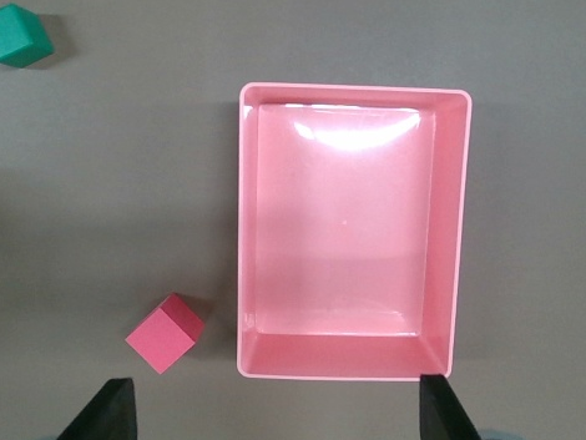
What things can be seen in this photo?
A tray, two blocks, gripper fingers
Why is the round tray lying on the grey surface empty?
The tray is rectangular, not round, and the photo doesn't show why it is empty.
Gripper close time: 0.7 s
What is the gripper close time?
0.7 s
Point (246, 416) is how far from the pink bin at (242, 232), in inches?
11.5 in
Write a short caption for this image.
Tabletop scene viewed from a gripper
